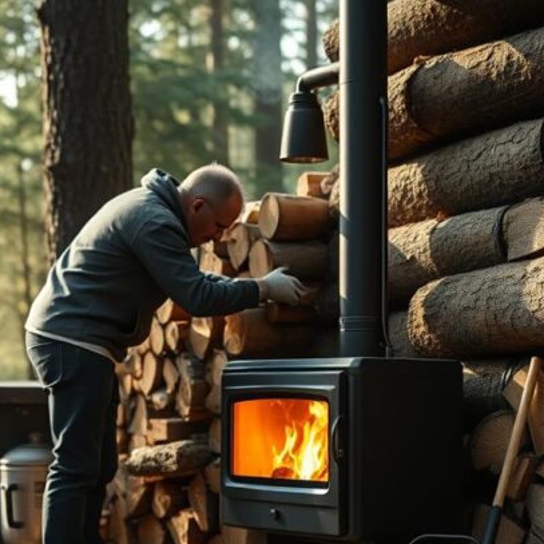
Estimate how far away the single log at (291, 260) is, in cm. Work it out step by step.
Opposite edges: (248, 257), (331, 262)
Actual span ≈ 35.5 cm
Span in pixels = sqrt((331 - 248)^2 + (262 - 257)^2) = 83 px
Focal length ≈ 1110 px
Depth = focal length * actual span / span in pixels = 1110 * 35.5 / 83 = 474.8 cm
